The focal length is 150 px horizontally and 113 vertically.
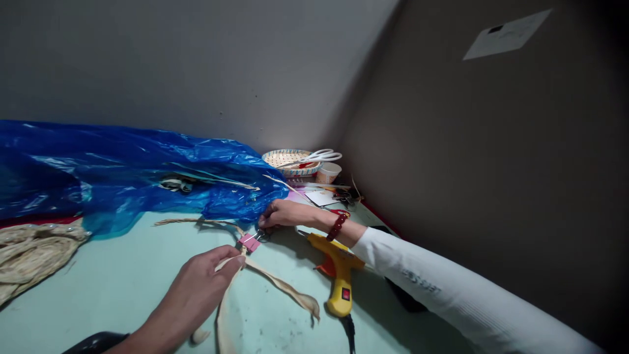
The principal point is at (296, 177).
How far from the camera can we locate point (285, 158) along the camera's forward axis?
0.496 meters

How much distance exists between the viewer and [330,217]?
0.209 m

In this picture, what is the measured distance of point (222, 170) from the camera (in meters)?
0.396

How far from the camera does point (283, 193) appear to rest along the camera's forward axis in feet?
1.015

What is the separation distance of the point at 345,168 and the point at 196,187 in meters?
0.440

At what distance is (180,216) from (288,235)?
0.214 metres

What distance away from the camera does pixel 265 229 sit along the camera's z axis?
285 millimetres

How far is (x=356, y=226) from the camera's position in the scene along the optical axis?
196mm

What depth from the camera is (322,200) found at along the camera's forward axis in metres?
0.401

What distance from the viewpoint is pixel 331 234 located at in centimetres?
19.9

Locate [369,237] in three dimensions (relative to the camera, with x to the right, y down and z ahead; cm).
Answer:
(8.8, 9.6, 18.4)

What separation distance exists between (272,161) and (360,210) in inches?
11.84

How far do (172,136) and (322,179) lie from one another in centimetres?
37.7

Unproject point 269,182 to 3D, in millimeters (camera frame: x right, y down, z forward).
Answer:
(-64, 16, 364)

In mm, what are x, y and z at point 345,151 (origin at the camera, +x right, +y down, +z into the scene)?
(158, -109, 486)

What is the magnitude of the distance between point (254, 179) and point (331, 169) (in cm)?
21.3

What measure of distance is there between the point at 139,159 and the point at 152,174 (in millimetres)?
43

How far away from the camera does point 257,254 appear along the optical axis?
0.829ft
